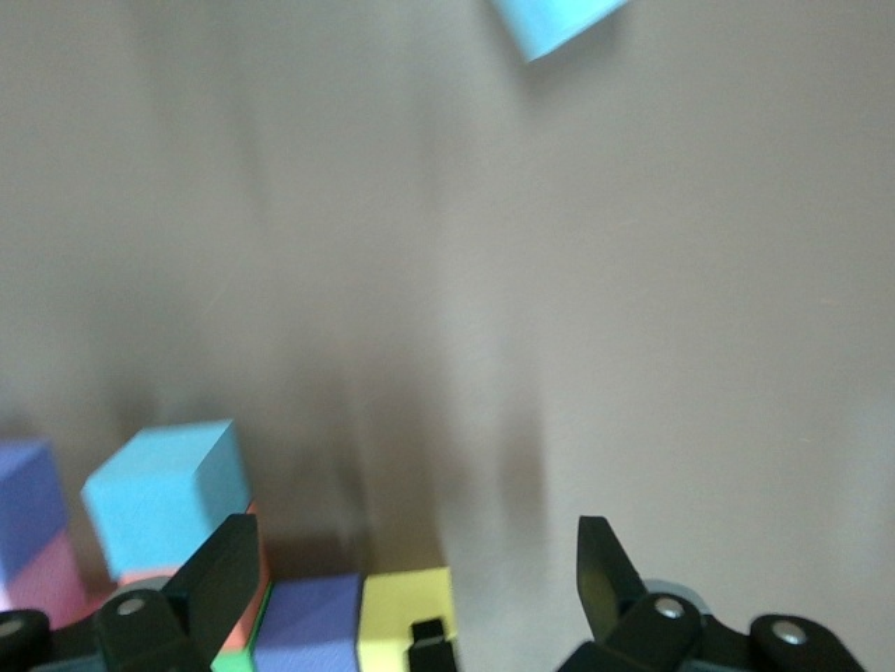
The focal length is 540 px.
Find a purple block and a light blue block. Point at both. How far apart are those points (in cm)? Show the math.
Purple block: pixel (32, 504), depth ≈ 32.4 cm
Light blue block: pixel (541, 24), depth ≈ 26.7 cm
Offset in the image plane ≈ 39.2 cm
Depth offset = 32.4 - 26.7 = 5.7 cm
Total distance = sqrt(offset in the image plane^2 + depth offset^2) = sqrt(39.2^2 + 5.7^2) = 39.6 cm
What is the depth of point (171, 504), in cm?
29.1
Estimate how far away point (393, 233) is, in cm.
31.9
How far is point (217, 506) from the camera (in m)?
0.31
